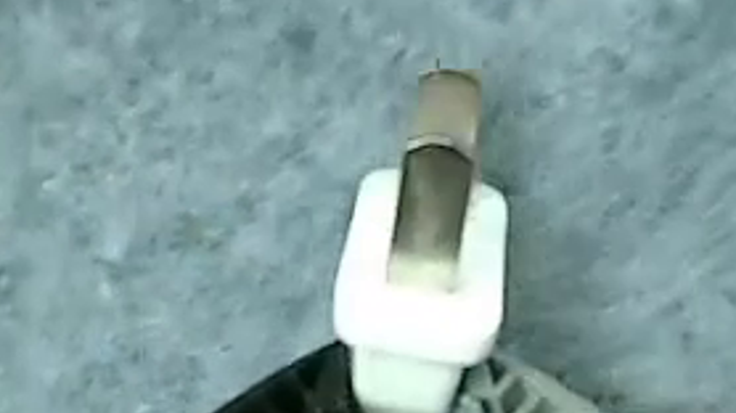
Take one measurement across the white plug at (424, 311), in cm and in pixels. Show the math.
True size ~ 1.5 cm
Endpoints: (334, 306), (500, 316)
Apparent size = sqrt((500 - 334)**2 + (316 - 306)**2) = 166 px
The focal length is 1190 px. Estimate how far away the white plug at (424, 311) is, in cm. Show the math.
Depth = focal length * true size / apparent size = 1190 * 1.5 / 166 = 10.8 cm
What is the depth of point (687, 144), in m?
0.118
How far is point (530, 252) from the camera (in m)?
0.123
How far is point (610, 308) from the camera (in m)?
0.126
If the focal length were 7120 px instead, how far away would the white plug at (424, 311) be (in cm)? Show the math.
Depth = focal length * true size / apparent size = 7120 * 1.5 / 166 = 64.3 cm
